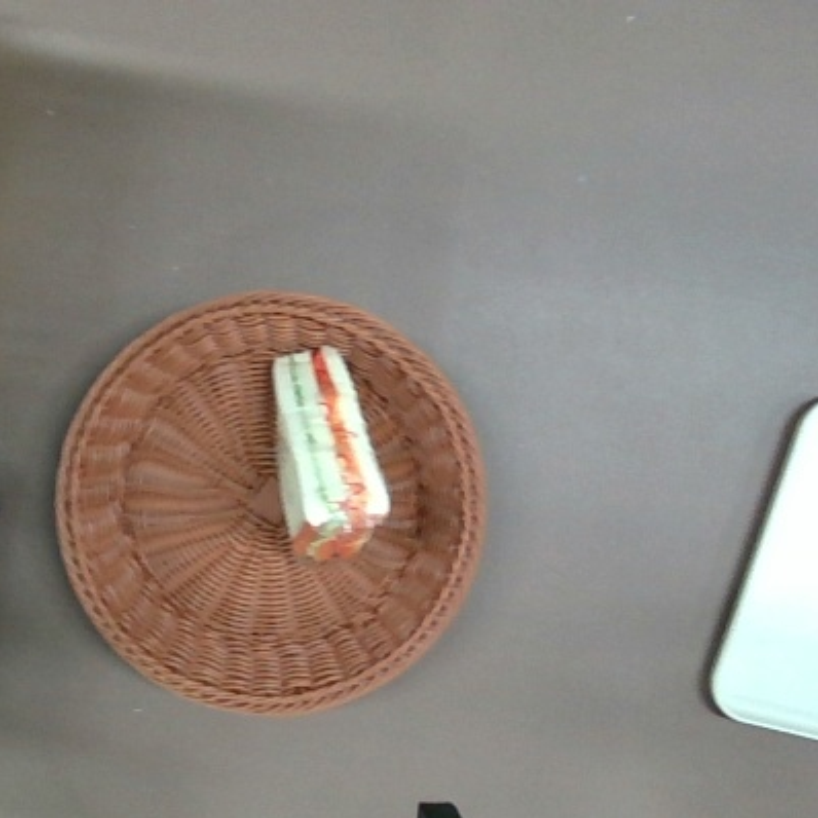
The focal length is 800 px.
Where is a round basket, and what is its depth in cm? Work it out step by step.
Position in the image: (186, 574)
Opposite edges: (56, 504), (484, 504)
Size in the image = 484 - 56 = 428 px
Actual size ≈ 29.2 cm
Depth = focal length * actual size / size in the image = 800 * 29.2 / 428 = 54.6 cm
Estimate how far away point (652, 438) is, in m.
0.60
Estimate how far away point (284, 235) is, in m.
0.57
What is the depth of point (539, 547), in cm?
61.1
